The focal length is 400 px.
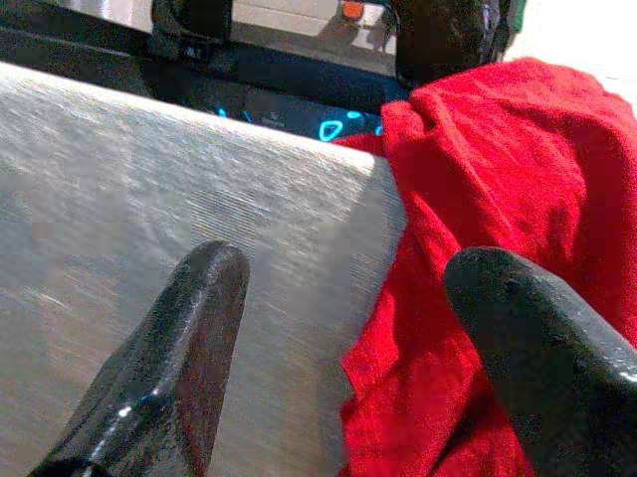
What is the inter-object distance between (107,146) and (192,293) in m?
0.169

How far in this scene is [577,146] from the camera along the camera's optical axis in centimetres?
18.5

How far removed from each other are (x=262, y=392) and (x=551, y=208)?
17.7cm

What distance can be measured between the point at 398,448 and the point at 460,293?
109mm

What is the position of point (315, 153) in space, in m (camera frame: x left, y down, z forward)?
(0.001, -0.041, 0.203)

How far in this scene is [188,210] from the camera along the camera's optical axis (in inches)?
8.19

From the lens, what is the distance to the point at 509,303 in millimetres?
77

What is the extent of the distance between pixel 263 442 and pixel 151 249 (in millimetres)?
131

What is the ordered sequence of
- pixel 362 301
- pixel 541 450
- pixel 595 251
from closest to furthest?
pixel 541 450 < pixel 595 251 < pixel 362 301

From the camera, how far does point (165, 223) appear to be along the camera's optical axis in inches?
8.28

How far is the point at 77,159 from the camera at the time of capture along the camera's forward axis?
20.9cm

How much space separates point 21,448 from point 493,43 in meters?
0.634

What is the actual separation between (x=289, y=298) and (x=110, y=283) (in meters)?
0.099

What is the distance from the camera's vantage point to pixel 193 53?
1.952 feet

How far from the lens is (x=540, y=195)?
7.02 inches

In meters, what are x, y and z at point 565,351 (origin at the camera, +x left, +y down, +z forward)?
(-0.039, 0.018, 0.063)

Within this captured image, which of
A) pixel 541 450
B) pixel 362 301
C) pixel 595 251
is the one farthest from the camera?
pixel 362 301

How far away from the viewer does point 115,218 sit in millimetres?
212

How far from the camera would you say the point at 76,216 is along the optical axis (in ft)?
0.703

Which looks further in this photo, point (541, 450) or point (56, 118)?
point (56, 118)

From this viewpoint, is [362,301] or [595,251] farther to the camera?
[362,301]

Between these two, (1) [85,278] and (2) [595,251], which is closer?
(2) [595,251]

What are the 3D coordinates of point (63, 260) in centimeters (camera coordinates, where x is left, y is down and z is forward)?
(14.0, 1.4, 22.1)
